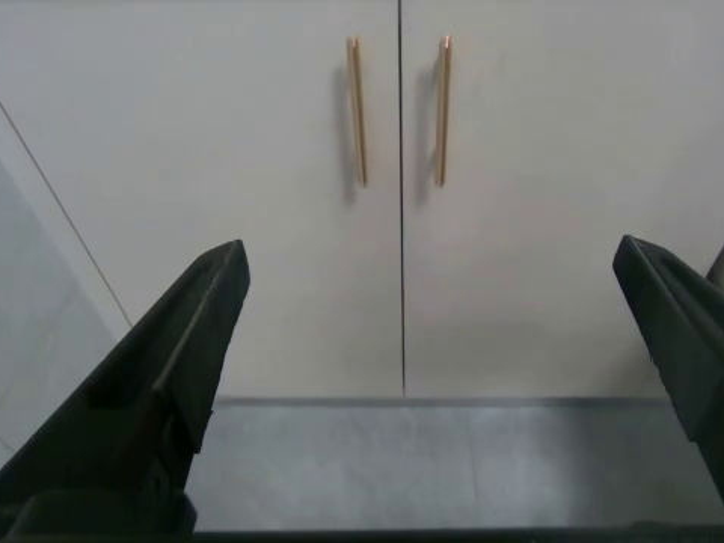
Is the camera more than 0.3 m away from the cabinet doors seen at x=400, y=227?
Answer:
yes
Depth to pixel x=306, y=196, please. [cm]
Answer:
58.9 cm
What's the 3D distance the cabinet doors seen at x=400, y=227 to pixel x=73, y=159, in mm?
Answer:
378 mm
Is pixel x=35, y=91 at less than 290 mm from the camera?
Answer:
no
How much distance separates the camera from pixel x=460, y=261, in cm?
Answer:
65.3 cm
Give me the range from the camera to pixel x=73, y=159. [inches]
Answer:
22.4 in
